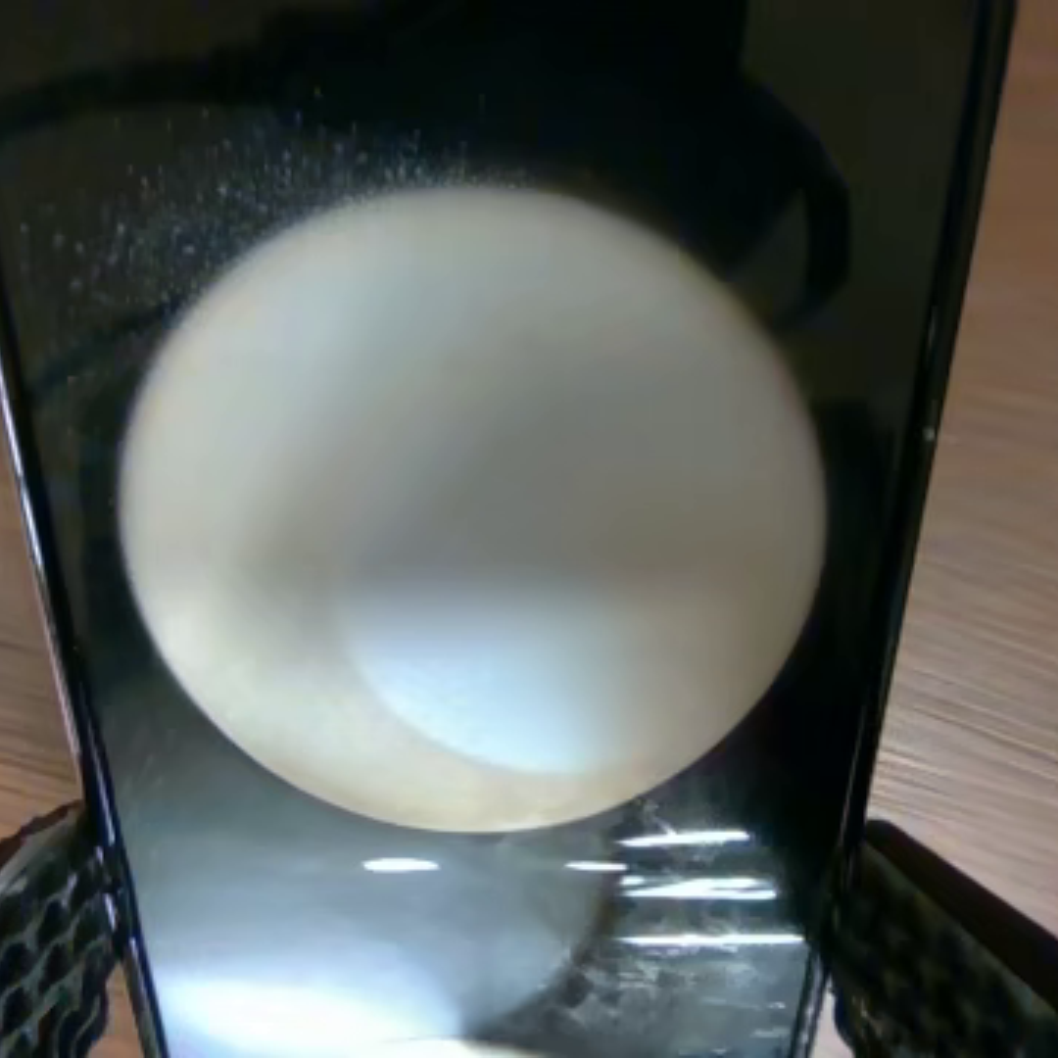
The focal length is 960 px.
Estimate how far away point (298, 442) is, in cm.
7.1
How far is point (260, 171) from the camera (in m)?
0.065
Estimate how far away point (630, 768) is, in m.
0.083
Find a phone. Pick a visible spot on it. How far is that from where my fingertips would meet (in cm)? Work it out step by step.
Where the fingertips would meet: pixel (482, 869), depth ≈ 9.5 cm
Phone: pixel (160, 127), depth ≈ 6.5 cm
Ahead = object depth - fingertip depth = 6.5 - 9.5 = -3.0 cm
Right of the fingertips ≈ -2.2 cm
Down from the fingertips ≈ -6.1 cm
Distance = √(ahead² + right² + down²) = √((-3.0)² + (-2.2)² + (-6.1)²) = 7.1 cm
